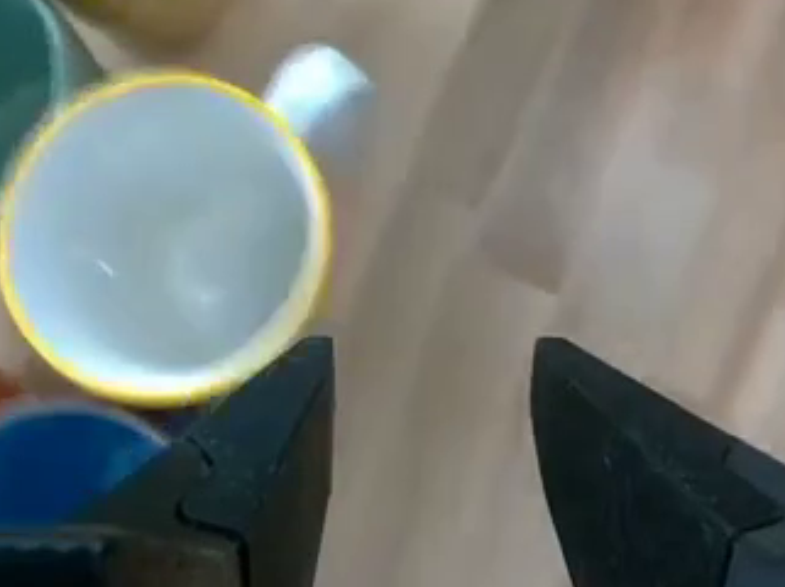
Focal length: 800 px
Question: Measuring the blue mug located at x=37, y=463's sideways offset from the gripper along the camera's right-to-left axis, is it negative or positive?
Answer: Positive.

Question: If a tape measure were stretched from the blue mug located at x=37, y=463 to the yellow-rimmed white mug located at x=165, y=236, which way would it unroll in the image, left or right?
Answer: Right.

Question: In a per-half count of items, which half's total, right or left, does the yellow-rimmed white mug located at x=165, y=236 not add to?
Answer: Right.

